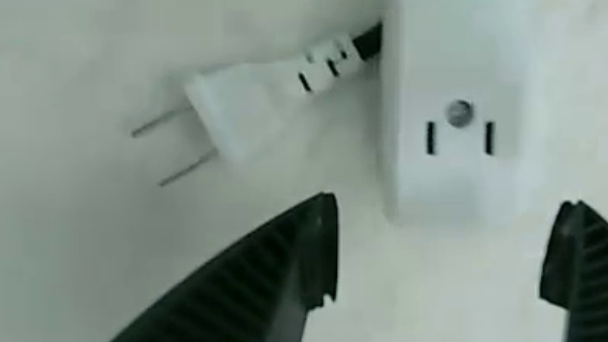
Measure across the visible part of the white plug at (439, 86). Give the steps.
True size ≈ 3.0 cm
Endpoints: (382, 86), (527, 88)
Apparent size = sqrt((527 - 382)^2 + (88 - 86)^2) = 145 px
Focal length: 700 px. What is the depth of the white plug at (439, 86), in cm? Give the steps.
Distance from the camera = focal length * true size / apparent size = 700 * 3.0 / 145 = 14.5 cm
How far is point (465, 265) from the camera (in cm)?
16.6
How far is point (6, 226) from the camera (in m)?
0.17
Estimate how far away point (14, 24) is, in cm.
16.3
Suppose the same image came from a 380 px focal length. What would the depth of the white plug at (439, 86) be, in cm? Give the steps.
Distance from the camera = focal length * true size / apparent size = 380 * 3.0 / 145 = 7.9 cm
